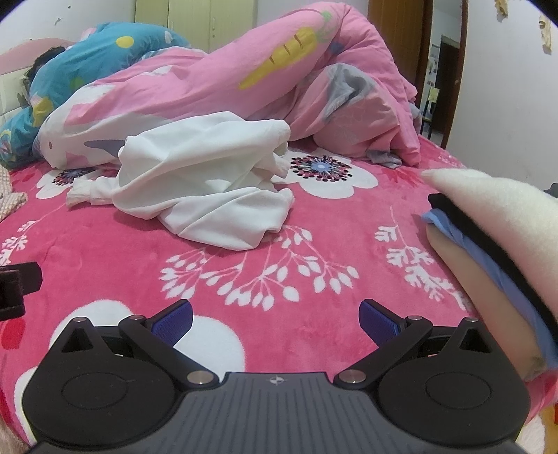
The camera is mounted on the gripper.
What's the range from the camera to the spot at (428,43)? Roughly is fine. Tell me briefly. Close to 150 cm.
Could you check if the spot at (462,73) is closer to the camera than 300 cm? yes
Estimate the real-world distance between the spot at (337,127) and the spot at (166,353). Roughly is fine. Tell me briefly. 56 cm or so.
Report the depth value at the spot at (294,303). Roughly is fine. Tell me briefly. It's about 23 cm away.
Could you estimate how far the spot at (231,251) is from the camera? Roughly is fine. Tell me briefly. It's about 29 cm away.
